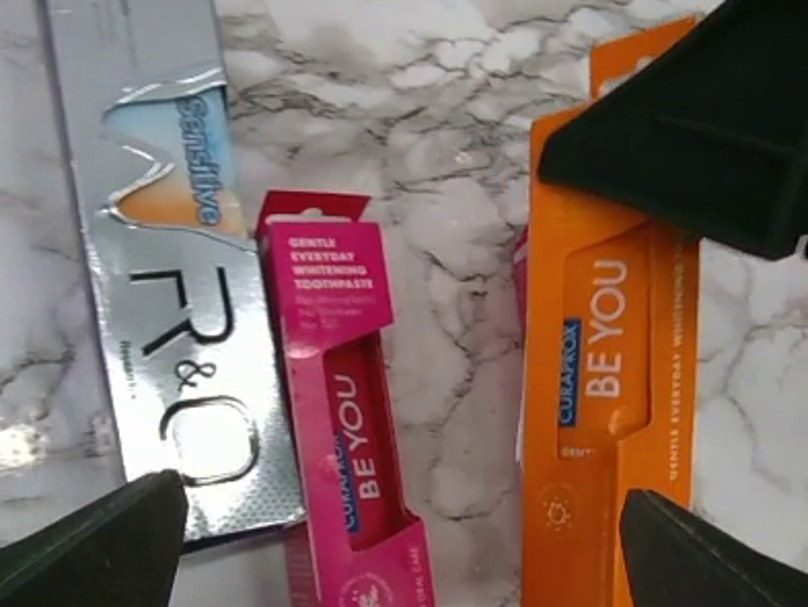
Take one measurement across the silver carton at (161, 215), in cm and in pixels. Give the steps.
Real size ≈ 4.4 cm
Edge pixels: (82, 230), (238, 202)
Size in the image = √((238 - 82)² + (230 - 202)²) = 158 px
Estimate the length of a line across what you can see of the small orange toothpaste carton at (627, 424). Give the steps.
Real size ≈ 4.8 cm
Edge pixels: (526, 421), (692, 426)
Size in the image = √((692 - 526)² + (426 - 421)²) = 166 px
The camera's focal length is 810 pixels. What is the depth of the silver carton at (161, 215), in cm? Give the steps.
Depth = focal length × real size / size in the image = 810 × 4.4 / 158 = 22.6 cm
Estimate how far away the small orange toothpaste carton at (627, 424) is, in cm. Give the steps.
Depth = focal length × real size / size in the image = 810 × 4.8 / 166 = 23.4 cm
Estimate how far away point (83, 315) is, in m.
0.248
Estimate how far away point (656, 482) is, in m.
0.219
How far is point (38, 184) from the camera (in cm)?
24.9
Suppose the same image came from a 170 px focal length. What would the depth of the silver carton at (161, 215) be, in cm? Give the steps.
Depth = focal length × real size / size in the image = 170 × 4.4 / 158 = 4.7 cm
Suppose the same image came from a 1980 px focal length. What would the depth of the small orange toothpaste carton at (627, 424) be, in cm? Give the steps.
Depth = focal length × real size / size in the image = 1980 × 4.8 / 166 = 57.3 cm
